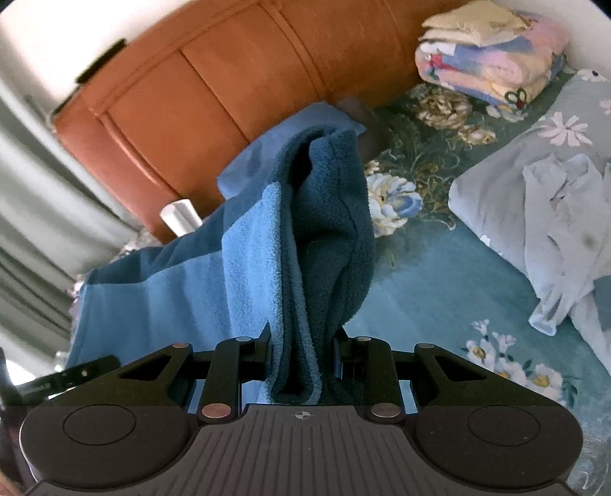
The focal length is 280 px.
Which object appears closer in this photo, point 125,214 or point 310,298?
point 310,298

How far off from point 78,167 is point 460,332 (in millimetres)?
1182

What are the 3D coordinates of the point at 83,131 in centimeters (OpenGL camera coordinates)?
(-62.8, 37.6, -57.7)

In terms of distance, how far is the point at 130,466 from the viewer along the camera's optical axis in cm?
3.4

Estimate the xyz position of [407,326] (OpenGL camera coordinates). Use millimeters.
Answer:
(195, -118, -497)

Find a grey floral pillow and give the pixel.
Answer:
(565,129)

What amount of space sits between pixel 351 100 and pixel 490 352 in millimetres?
747

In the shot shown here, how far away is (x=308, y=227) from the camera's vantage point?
121mm

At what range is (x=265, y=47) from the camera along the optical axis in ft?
2.094

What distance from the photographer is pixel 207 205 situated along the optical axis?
88.8 cm

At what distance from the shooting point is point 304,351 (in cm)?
10.5

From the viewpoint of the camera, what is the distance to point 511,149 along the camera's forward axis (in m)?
0.494

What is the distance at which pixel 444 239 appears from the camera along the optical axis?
1.811 ft

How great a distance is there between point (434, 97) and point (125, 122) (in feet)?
3.232

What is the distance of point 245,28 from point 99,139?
0.520 meters

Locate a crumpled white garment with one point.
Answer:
(561, 229)

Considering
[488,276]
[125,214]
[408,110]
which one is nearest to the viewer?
[488,276]

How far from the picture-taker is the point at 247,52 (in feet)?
2.076

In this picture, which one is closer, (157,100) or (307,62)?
(157,100)
